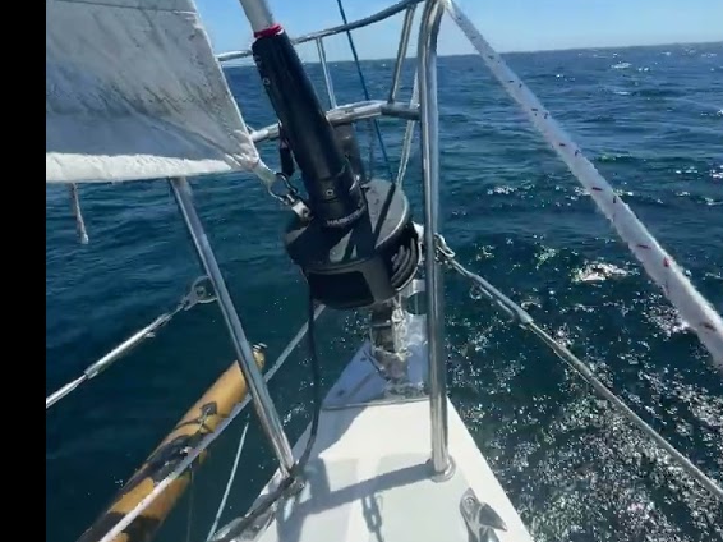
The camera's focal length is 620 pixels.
Would you say the black vertical mast section is wider than 0.1 meters? Answer in JSON.
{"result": true}
From where this photo was taken, how far away is the black vertical mast section in meters? Answer in JSON.
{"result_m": 1.25}
Give me a length estimate for the black vertical mast section. Measure in meters. Answer in JSON.
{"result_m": 0.60}
